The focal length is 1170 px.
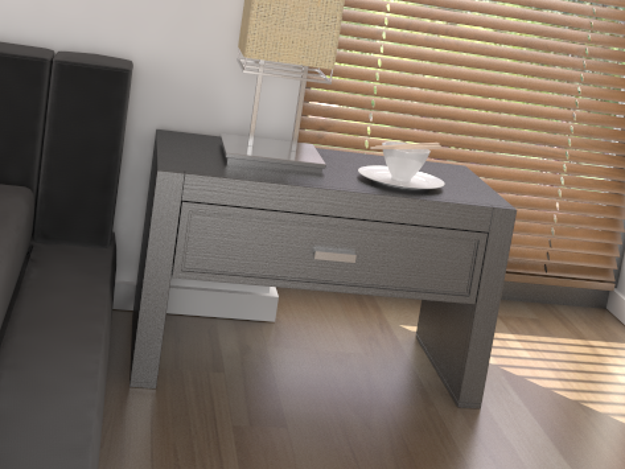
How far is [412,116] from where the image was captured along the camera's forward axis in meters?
2.98

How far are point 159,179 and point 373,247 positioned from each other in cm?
43

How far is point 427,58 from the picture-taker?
2.92 meters

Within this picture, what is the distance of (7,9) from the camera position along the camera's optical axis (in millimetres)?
2497

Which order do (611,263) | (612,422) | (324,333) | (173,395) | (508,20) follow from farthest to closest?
(611,263)
(508,20)
(324,333)
(612,422)
(173,395)

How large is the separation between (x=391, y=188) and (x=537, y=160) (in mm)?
853

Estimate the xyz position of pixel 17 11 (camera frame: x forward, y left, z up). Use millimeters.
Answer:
(2500, 614, 469)

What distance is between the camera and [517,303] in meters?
3.15

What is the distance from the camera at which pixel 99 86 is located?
2.38 metres

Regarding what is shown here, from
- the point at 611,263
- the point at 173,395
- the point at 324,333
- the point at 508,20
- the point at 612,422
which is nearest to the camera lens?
the point at 173,395

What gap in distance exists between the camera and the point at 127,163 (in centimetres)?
262

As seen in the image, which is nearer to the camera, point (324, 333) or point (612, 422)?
point (612, 422)

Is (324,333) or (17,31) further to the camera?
(324,333)

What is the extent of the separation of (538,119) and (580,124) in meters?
0.12

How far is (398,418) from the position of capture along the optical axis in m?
2.31

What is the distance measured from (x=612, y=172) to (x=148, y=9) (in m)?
1.32

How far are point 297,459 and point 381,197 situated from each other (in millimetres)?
513

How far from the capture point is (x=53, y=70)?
236 centimetres

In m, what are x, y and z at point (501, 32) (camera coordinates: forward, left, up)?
(2.99, -0.49, 0.52)

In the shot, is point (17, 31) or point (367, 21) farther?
point (367, 21)

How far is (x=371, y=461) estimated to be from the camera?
2110mm

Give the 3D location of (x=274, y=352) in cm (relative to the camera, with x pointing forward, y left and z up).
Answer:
(256, 8, -25)

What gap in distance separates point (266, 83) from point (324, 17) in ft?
1.18
